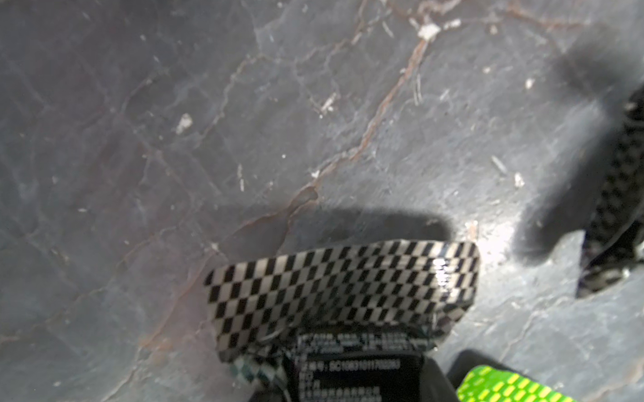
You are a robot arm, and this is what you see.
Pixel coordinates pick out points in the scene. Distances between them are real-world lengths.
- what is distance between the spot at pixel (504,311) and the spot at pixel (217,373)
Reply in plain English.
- Looks like 9 centimeters.
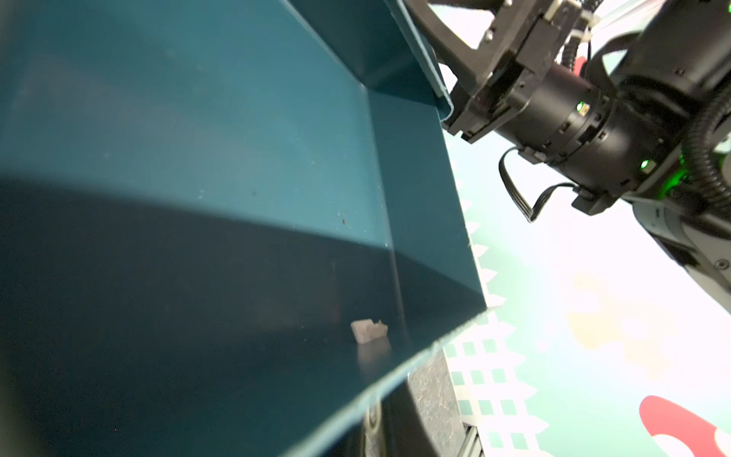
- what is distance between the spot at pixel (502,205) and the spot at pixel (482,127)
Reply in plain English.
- Looks like 52 centimeters.
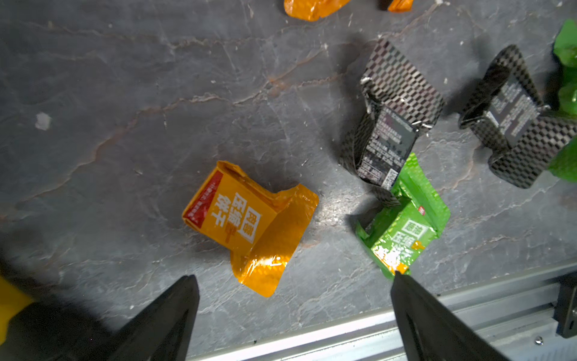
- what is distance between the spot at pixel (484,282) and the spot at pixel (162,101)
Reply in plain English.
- Looks like 30 centimeters.
